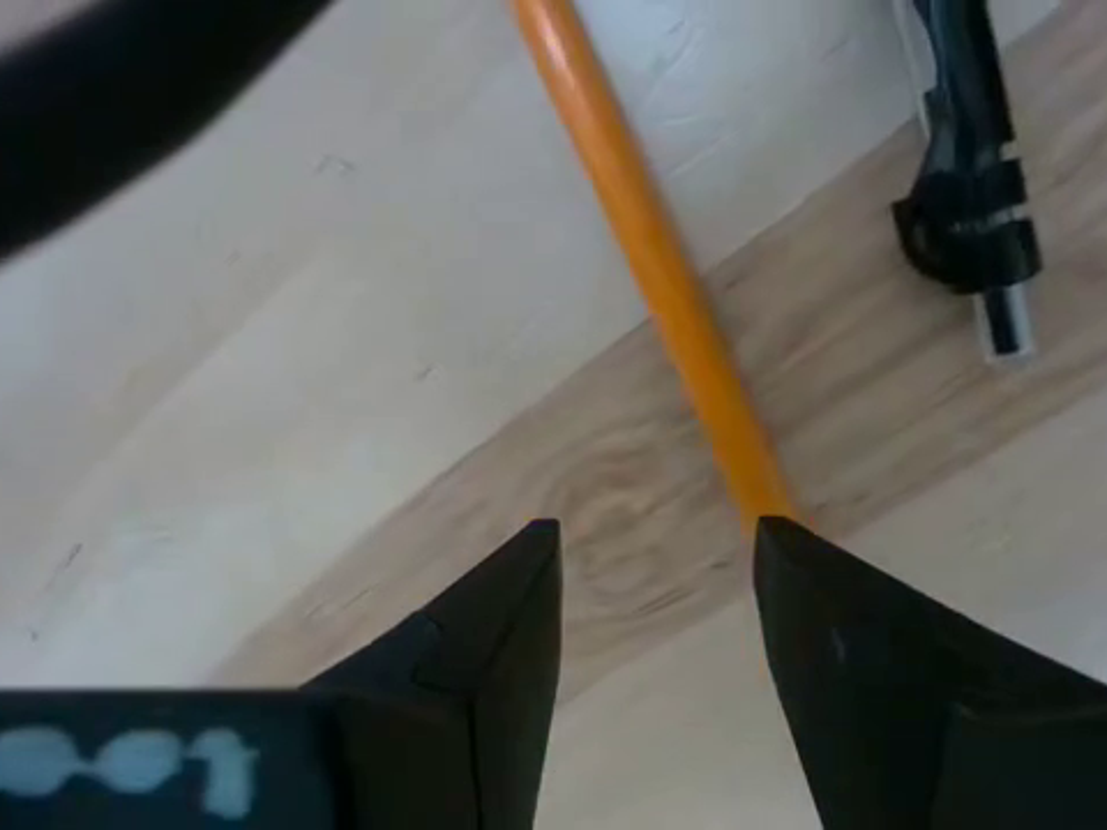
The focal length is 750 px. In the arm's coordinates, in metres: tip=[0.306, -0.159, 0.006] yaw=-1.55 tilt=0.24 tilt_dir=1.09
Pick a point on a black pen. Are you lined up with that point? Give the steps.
Black pen: at (974, 187)
Going straight down, the gripper lands at: (678, 518)
Gap right in the picture: about 0.038 m
Gap up in the picture: about 0.051 m
Picture right, in the arm's axes = (cos(yaw), sin(yaw)) = (cos(-1.55), sin(-1.55)) = (0.021, -1.000)
Picture up, in the arm's axes = (-sin(yaw), cos(yaw)) = (1.000, 0.021)
Move = gap right * picture right + gap up * picture up = 0.038 * (0.021, -1.000) + 0.051 * (1.000, 0.021) = (0.052, -0.037) m
Goal = tip + move = (0.306, -0.159) + (0.052, -0.037) = (0.358, -0.196) m
Distance to move = sqrt(0.052^2 + (-0.037)^2) = 0.064 m
Lined up (within 0.02 m)? 0.064 >= 0.02, so no
